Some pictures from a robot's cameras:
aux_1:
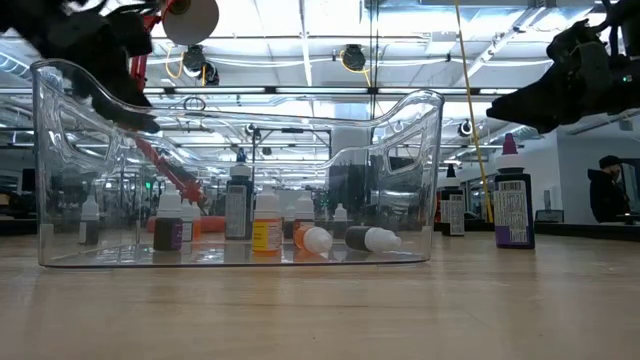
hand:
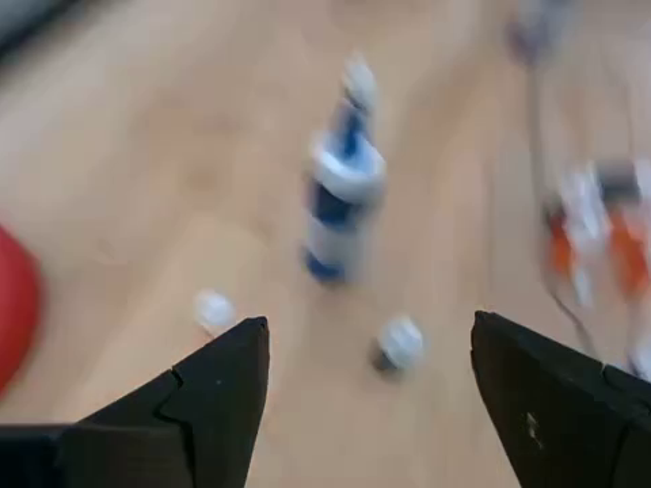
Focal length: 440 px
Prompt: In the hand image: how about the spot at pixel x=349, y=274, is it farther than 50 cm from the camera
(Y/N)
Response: N

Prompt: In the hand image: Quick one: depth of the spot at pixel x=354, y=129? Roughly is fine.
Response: From the lens, the spot at pixel x=354, y=129 is about 19 cm away.

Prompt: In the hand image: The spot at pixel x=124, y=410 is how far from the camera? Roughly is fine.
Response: The estimated depth of the spot at pixel x=124, y=410 from the camera is 6 cm.

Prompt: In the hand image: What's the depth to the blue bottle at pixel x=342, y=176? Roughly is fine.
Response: The blue bottle at pixel x=342, y=176 is at a depth of 20 cm.

